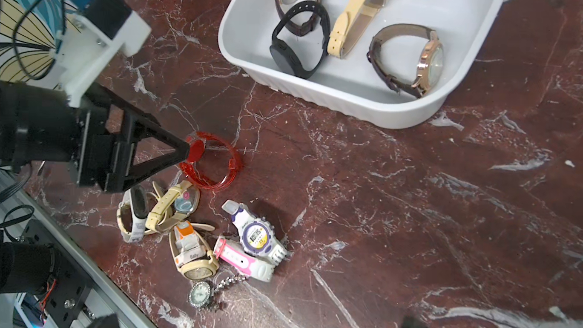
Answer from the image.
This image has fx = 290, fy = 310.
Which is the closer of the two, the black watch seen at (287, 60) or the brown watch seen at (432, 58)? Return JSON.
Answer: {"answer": "brown watch"}
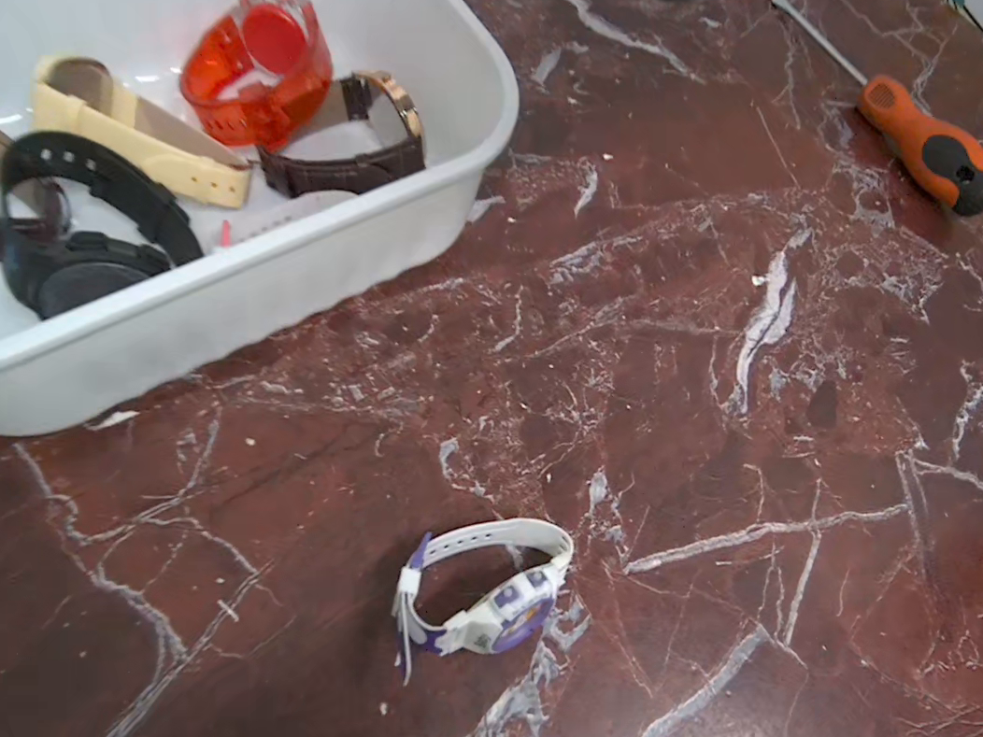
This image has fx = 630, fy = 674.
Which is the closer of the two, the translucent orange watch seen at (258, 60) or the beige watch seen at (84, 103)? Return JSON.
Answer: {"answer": "beige watch"}
